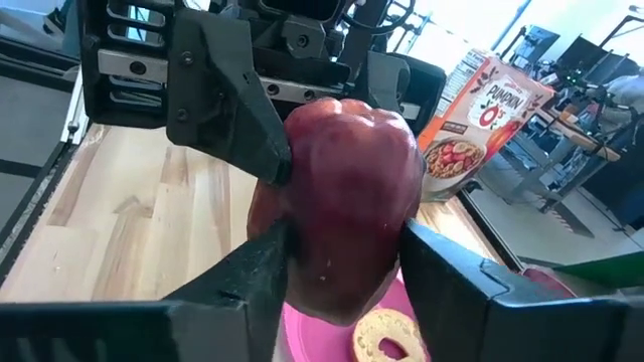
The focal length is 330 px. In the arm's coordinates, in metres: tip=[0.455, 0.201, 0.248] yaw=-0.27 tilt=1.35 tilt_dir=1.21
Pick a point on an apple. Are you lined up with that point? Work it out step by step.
Apple: pixel (347, 205)
Spot straight below the gripper: (354, 236)
Error right in the picture ≈ -0.009 m
Error up in the picture ≈ -0.004 m
Picture right, in the arm's axes = (cos(yaw), sin(yaw)) = (cos(-0.27), sin(-0.27)) = (0.964, -0.267)
Picture up, in the arm's axes = (-sin(yaw), cos(yaw)) = (0.267, 0.964)
Move = error right × picture right + error up × picture up = -0.009 × (0.964, -0.267) + (-0.004) × (0.267, 0.964) = (-0.010, -0.001) m
Goal = tip + move = (0.455, 0.201) + (-0.010, -0.001) = (0.445, 0.200) m
Length of the move = √((-0.010)² + (-0.001)²) = 0.010 m
Lined up (within 0.02 m)? 0.010 < 0.02, so yes
